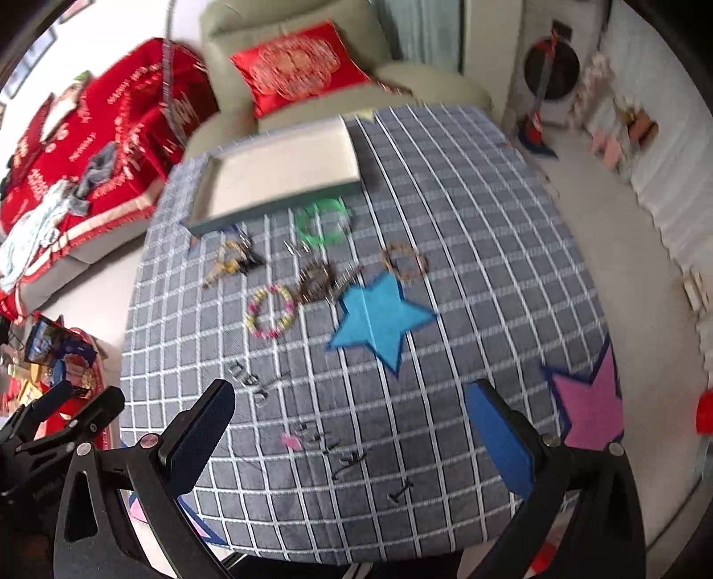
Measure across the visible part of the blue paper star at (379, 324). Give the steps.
True size ≈ 8.0 cm
Endpoints: (341, 299), (402, 339)
Size in pixels = √((402 − 341)² + (339 − 299)²) = 73 px
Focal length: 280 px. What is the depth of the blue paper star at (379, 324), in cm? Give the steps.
Distance from the camera = focal length × true size ÷ size in pixels = 280 × 8.0 ÷ 73 = 30.7 cm
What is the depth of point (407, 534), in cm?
19.3
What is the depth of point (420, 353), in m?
0.27
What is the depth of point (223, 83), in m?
0.78
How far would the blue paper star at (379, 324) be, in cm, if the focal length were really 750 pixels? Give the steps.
Distance from the camera = focal length × true size ÷ size in pixels = 750 × 8.0 ÷ 73 = 82.2 cm
